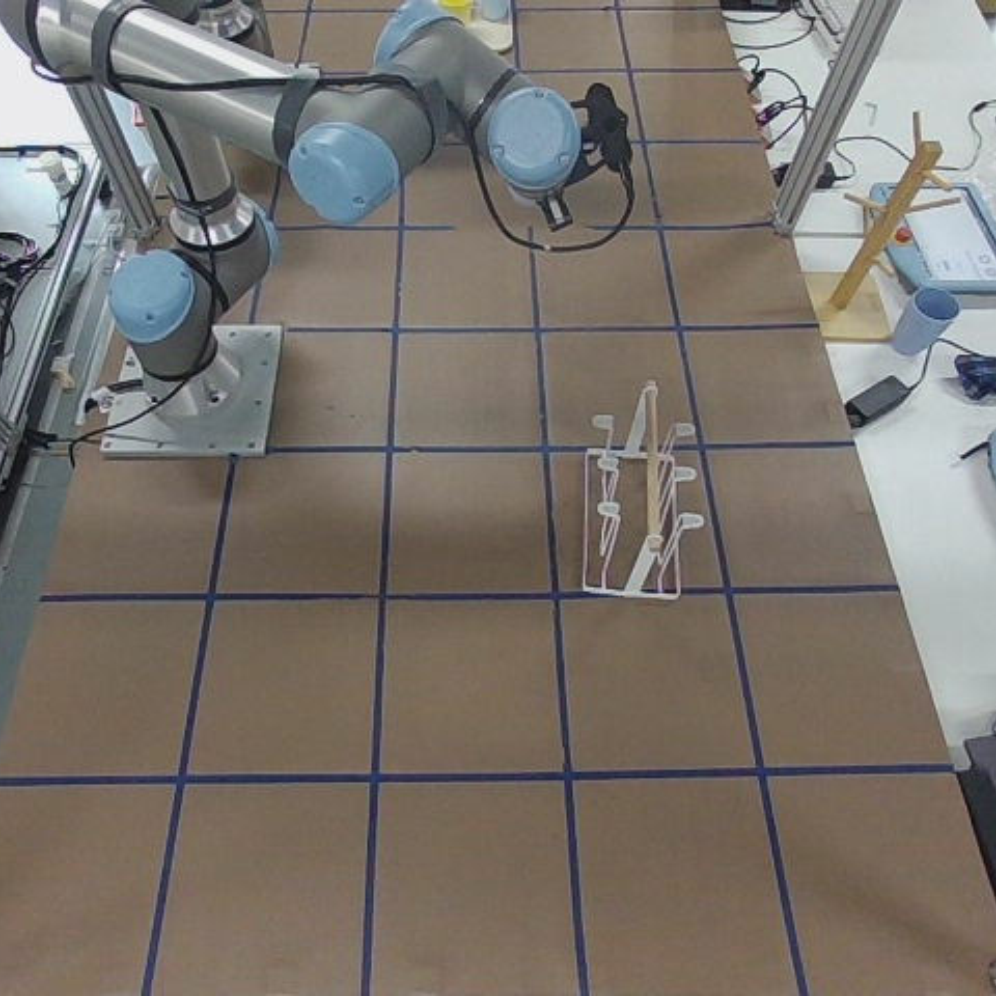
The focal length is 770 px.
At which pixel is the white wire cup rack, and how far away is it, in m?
(629, 542), 1.085 m
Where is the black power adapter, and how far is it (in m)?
(893, 391), 1.303 m
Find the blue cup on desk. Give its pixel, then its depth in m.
(930, 310), 1.310 m
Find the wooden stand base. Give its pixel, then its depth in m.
(853, 301), 1.397 m
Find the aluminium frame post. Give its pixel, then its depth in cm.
(860, 48), 110.8 cm
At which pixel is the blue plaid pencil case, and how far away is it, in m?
(980, 374), 1.305 m
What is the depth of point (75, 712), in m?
0.985
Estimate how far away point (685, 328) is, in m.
1.298
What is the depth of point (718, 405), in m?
1.220
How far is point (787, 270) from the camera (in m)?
1.358
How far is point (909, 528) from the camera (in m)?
1.192
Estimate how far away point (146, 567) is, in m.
1.087
